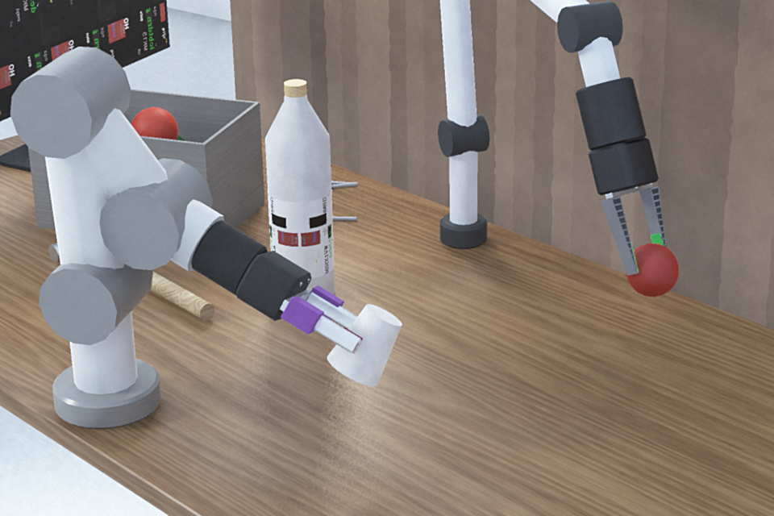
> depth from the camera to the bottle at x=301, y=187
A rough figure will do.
I'd say 7 feet.
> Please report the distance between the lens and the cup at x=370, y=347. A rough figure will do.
It's about 6 feet away.
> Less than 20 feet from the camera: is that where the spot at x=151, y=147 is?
yes
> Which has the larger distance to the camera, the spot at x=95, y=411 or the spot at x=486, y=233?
The spot at x=486, y=233, I'd say.
